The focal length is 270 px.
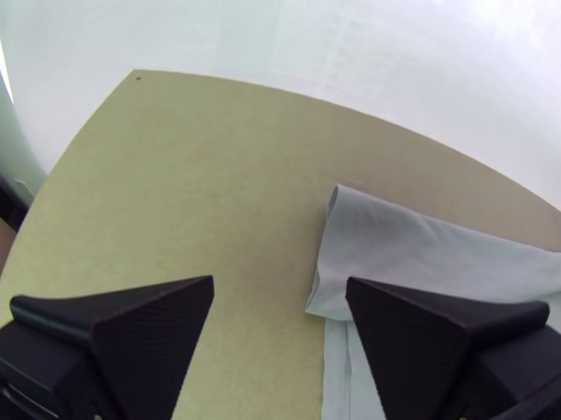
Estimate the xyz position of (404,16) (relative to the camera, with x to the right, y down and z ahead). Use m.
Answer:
(0.156, -0.246, 0.247)

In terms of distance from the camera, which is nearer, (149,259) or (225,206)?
(149,259)

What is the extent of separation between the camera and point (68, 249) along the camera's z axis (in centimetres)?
17.4

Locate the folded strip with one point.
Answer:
(432, 250)

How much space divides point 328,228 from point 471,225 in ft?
0.689

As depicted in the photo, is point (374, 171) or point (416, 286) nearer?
point (416, 286)

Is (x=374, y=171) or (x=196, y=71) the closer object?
(x=374, y=171)

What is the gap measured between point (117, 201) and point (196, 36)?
9.80 inches

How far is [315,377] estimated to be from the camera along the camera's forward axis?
166 millimetres

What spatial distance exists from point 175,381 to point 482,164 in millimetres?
518

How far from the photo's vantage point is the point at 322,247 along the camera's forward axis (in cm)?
22.4

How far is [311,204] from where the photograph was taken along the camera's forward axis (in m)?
0.246

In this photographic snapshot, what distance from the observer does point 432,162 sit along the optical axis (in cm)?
33.1

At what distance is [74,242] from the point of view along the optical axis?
178 mm

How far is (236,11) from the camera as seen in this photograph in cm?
26.9

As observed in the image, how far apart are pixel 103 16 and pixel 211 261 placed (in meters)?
0.394

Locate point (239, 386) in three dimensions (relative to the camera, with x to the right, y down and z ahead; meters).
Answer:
(-0.028, 0.121, 0.154)

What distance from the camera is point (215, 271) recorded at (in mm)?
196
